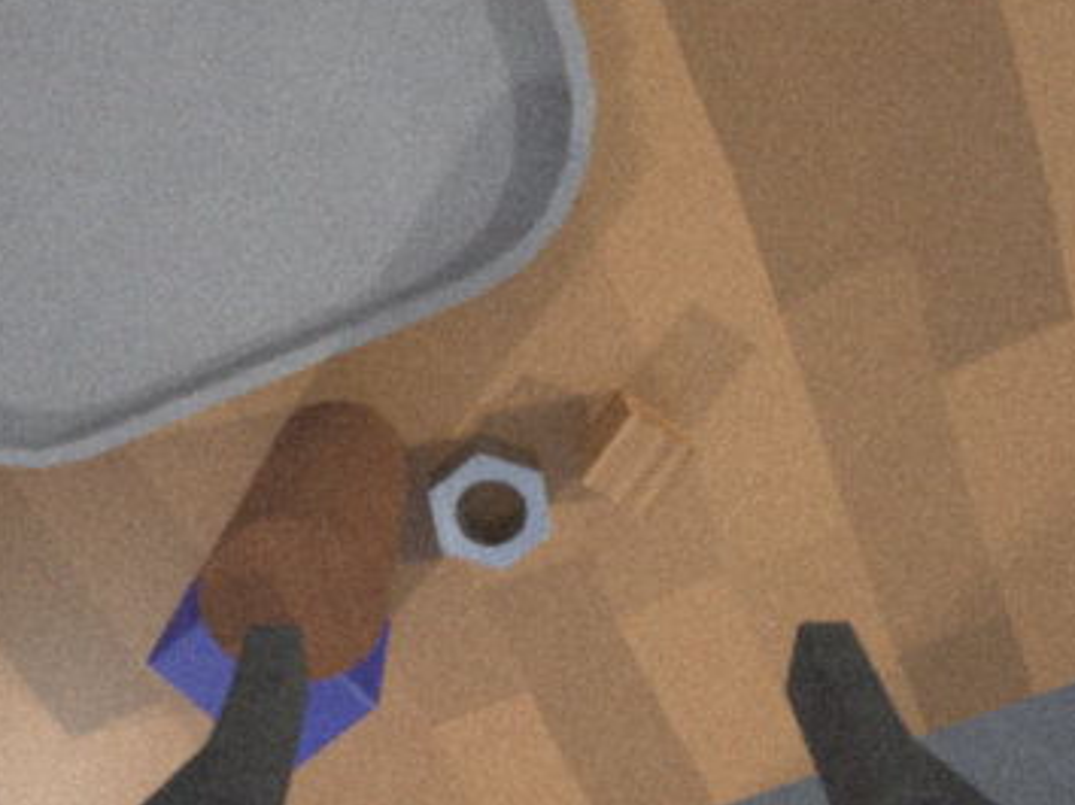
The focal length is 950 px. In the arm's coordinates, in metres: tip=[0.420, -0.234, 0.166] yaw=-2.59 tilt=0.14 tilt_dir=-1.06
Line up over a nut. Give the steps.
Nut: at (481, 533)
Where the gripper would land: (512, 396)
Error right in the picture ≈ -0.009 m
Error up in the picture ≈ -0.039 m
Picture right, in the arm's axes = (cos(yaw), sin(yaw)) = (cos(-2.59), sin(-2.59)) = (-0.852, -0.524)
Picture up, in the arm's axes = (-sin(yaw), cos(yaw)) = (0.524, -0.852)
Move = error right × picture right + error up × picture up = -0.009 × (-0.852, -0.524) + (-0.039) × (0.524, -0.852) = (-0.013, 0.038) m
Target = tip + move = (0.420, -0.234) + (-0.013, 0.038) = (0.407, -0.196) m
Distance to move = √((-0.013)² + 0.038²) = 0.040 m
Lined up to begin with (within 0.02 m)? 0.040 ≥ 0.02, so no
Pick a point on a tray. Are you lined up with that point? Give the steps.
Tray: at (80, 44)
Where the gripper would land: (512, 396)
Error right in the picture ≈ -0.108 m
Error up in the picture ≈ 0.094 m
Picture right, in the arm's axes = (cos(yaw), sin(yaw)) = (cos(-2.59), sin(-2.59)) = (-0.852, -0.524)
Picture up, in the arm's axes = (-sin(yaw), cos(yaw)) = (0.524, -0.852)
Move = error right × picture right + error up × picture up = -0.108 × (-0.852, -0.524) + 0.094 × (0.524, -0.852) = (0.141, -0.023) m
Target = tip + move = (0.420, -0.234) + (0.141, -0.023) = (0.561, -0.257) m
Distance to move = √(0.141² + (-0.023)²) = 0.143 m
Lined up (within 0.02 m)? 0.143 ≥ 0.02, so no
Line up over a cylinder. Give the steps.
Cylinder: at (314, 539)
Where the gripper would land: (512, 396)
Error right in the picture ≈ -0.044 m
Error up in the picture ≈ -0.006 m
Picture right, in the arm's axes = (cos(yaw), sin(yaw)) = (cos(-2.59), sin(-2.59)) = (-0.852, -0.524)
Picture up, in the arm's axes = (-sin(yaw), cos(yaw)) = (0.524, -0.852)
Move = error right × picture right + error up × picture up = -0.044 × (-0.852, -0.524) + (-0.006) × (0.524, -0.852) = (0.034, 0.028) m
Target = tip + move = (0.420, -0.234) + (0.034, 0.028) = (0.454, -0.206) m
Distance to move = √(0.034² + 0.028²) = 0.044 m
Lined up to begin with (within 0.02 m)? 0.044 ≥ 0.02, so no
